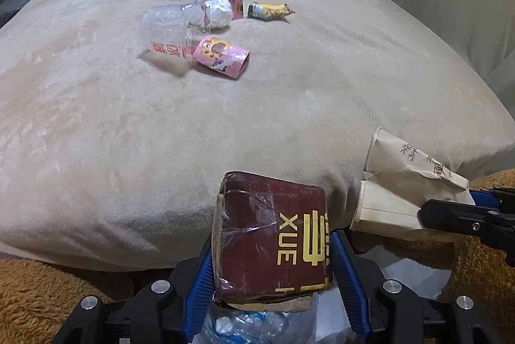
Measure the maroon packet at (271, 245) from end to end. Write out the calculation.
Real size ~ 5.4 cm
Edge pixels: (270, 177), (273, 303)
Size in the image = sqrt((273 - 270)**2 + (303 - 177)**2) = 126 px
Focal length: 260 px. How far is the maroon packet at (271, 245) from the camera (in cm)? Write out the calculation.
Depth = focal length * real size / size in the image = 260 * 5.4 / 126 = 11.1 cm
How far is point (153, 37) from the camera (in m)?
0.240
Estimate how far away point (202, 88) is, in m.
0.266
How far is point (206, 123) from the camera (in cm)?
24.5
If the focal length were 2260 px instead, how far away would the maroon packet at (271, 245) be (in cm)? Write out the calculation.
Depth = focal length * real size / size in the image = 2260 * 5.4 / 126 = 96.9 cm
